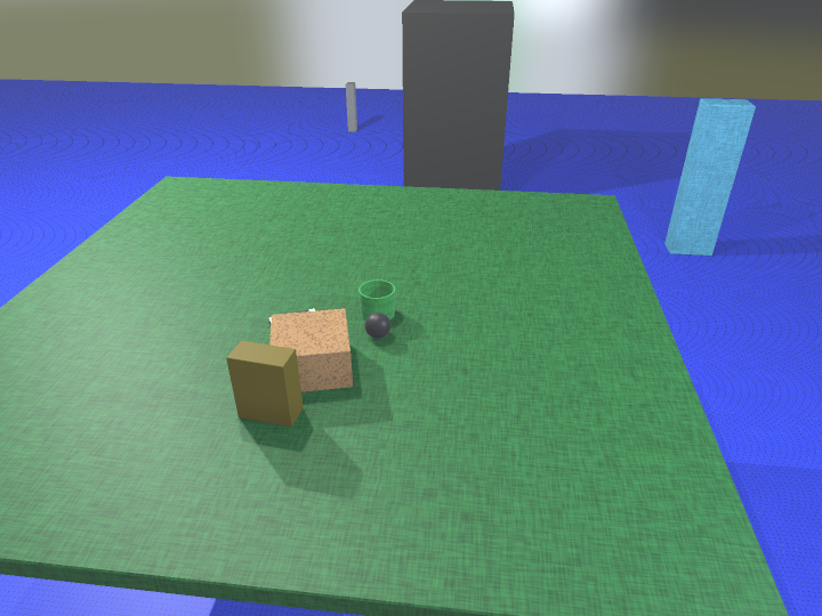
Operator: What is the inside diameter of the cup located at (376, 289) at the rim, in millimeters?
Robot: 59
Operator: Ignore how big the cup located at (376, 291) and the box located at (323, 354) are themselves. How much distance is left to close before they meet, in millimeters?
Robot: 66
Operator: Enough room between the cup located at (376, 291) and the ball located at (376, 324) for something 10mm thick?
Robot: yes
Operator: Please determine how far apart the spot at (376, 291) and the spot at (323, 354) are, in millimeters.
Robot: 247
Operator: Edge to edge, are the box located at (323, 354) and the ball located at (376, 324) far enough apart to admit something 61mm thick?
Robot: no
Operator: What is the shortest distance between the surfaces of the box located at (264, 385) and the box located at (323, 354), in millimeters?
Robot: 16
